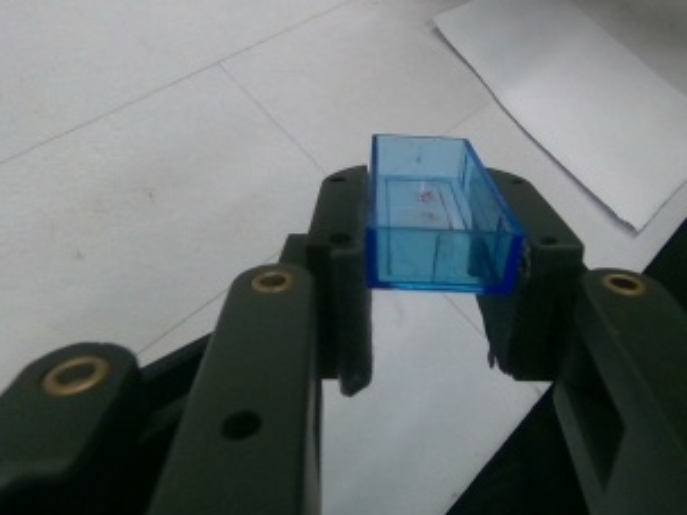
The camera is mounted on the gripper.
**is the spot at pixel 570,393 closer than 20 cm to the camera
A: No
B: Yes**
B

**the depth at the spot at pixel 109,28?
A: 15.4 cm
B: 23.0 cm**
B

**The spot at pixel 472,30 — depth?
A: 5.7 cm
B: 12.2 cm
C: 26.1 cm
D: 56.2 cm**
C

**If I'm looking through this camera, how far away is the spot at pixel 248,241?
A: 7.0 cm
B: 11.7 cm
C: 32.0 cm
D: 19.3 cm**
D

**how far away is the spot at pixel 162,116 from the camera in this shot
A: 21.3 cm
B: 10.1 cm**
A

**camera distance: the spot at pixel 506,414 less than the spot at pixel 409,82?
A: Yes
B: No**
A

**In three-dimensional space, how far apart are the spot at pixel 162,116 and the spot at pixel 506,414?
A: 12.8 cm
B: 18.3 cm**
B

